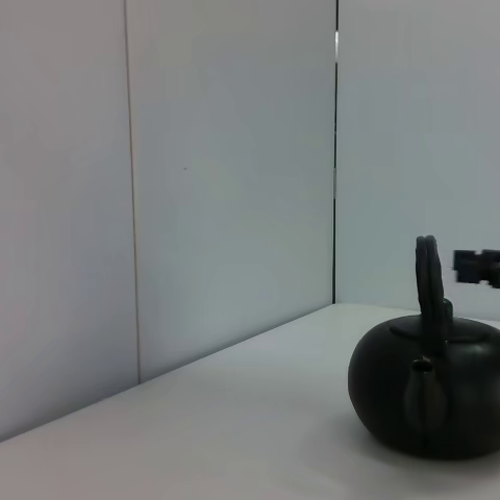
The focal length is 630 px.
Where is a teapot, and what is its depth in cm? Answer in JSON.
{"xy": [440, 391], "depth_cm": 42.4}
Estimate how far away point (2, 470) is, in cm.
45.9
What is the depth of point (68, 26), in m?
0.53
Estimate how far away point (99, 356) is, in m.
0.59
